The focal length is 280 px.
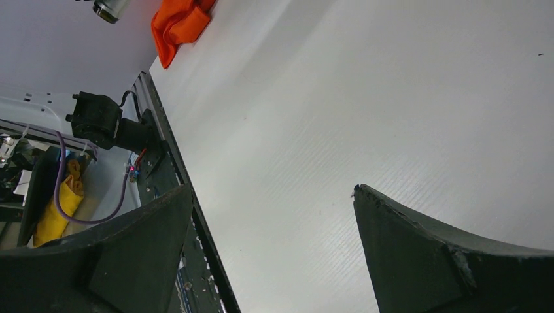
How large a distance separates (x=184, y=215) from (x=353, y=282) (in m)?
0.174

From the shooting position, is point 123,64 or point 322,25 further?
point 123,64

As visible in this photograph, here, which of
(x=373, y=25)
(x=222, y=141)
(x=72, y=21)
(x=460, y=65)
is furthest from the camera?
(x=72, y=21)

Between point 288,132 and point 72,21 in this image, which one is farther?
point 72,21

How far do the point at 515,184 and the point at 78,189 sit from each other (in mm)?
985

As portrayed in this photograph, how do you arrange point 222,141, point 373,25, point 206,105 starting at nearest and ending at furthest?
point 373,25
point 222,141
point 206,105

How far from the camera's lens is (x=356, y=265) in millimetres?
245

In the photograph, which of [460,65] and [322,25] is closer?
[460,65]

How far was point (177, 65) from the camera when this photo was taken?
655 millimetres

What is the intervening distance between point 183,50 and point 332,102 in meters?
0.482

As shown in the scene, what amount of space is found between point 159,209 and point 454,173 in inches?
8.35

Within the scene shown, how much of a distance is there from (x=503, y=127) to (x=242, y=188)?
0.913ft

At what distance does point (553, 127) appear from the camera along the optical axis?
0.187m

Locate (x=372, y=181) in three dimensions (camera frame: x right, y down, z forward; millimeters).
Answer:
(87, 23, 258)

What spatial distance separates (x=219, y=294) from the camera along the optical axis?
344 mm

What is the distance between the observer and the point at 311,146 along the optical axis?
0.318 metres

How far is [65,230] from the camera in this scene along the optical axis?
836 millimetres

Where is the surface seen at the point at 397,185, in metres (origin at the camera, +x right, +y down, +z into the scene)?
(0.103, 0.025, 0.242)

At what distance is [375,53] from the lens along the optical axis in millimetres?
299

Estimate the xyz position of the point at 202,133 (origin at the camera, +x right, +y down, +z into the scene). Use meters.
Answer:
(-0.129, -0.039, 0.487)

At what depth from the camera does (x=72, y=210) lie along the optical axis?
810 millimetres

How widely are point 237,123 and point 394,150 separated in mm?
245

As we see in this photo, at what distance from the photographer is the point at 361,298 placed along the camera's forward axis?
0.767 feet
